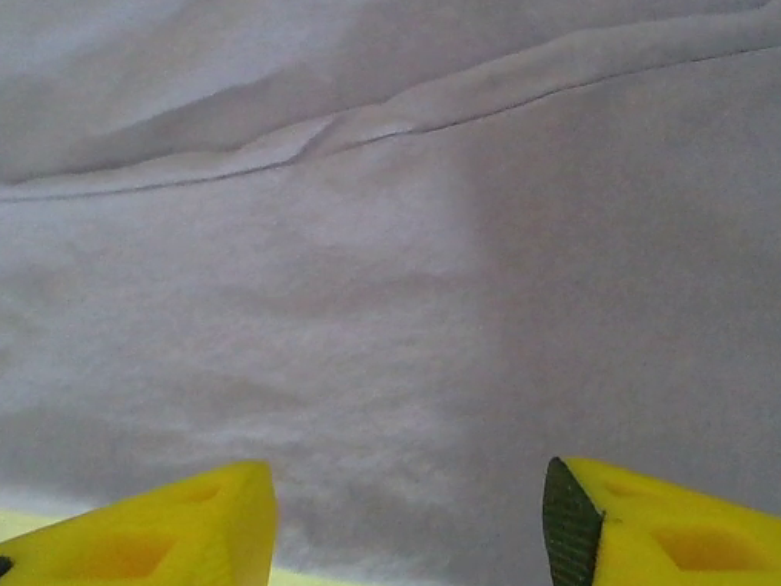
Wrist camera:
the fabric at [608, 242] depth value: 15 cm
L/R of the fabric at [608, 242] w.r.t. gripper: right
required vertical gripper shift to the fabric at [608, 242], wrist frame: up: 1 cm
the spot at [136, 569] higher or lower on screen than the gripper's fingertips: lower
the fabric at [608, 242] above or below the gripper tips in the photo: above
